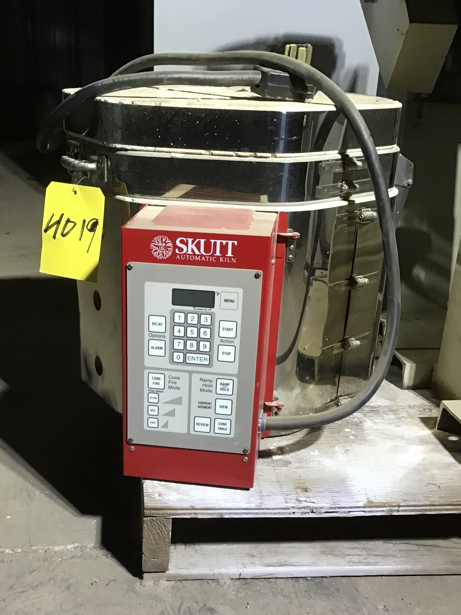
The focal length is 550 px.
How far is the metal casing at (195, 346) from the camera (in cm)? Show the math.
Edge pixels: (205, 206), (183, 482)
Real size ≈ 37.9 cm
Apparent size = √((205 − 183)² + (482 − 206)²) = 277 px
Depth = focal length × real size ÷ apparent size = 550 × 37.9 ÷ 277 = 75.3 cm
